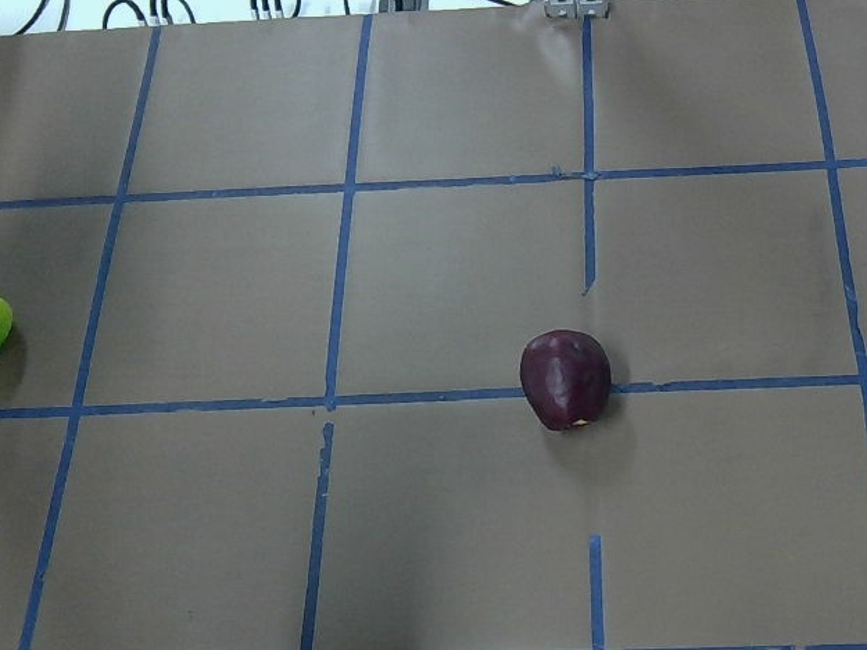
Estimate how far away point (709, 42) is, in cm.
104.4
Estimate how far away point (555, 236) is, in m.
0.953
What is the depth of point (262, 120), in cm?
104.2
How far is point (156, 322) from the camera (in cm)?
94.2
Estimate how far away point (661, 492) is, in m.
0.839
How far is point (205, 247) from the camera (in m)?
0.976
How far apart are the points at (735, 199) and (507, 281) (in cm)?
24.0
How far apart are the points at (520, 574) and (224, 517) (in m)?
0.271
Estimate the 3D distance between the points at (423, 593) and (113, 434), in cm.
33.6
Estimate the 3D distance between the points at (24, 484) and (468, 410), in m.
0.406
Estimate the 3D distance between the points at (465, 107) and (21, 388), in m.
0.518
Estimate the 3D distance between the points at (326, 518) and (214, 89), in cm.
51.9
